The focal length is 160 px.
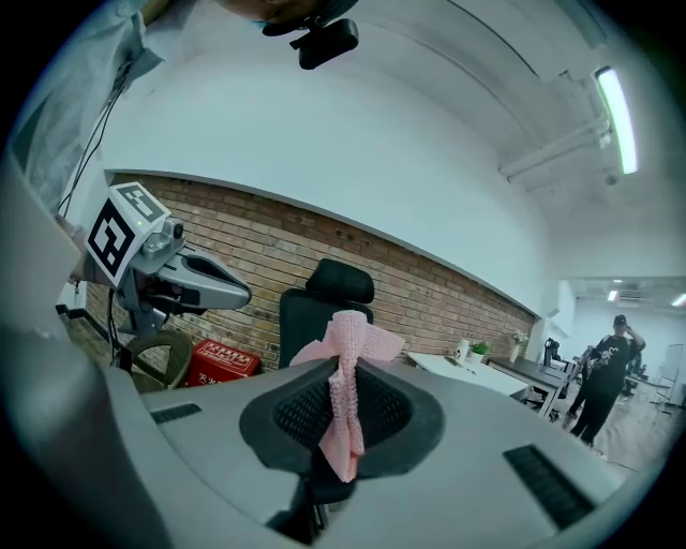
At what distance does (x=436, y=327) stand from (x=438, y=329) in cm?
3.6

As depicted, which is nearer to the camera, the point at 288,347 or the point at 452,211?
the point at 288,347

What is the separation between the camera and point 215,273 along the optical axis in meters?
0.16

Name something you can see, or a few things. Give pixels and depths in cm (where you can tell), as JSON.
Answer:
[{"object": "pink cloth", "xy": [346, 402]}, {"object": "chair", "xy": [321, 306], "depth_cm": 85.3}]

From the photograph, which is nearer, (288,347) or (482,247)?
(288,347)

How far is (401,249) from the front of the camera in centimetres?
111.4

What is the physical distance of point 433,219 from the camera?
3.354ft

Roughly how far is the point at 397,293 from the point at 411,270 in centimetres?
20.1

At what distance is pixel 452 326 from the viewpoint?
1.23 meters

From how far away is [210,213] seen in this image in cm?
81.3

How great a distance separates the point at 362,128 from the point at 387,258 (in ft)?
3.10

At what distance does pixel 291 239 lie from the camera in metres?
0.94

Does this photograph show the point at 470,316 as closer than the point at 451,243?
No

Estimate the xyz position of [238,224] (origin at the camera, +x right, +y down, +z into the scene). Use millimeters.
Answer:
(-663, -312, 861)

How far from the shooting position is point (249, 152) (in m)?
0.73

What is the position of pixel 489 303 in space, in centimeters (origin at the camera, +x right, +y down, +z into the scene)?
(153.9, 30.9, 137.8)

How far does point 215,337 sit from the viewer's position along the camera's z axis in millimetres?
805

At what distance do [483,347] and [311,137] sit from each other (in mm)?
2052
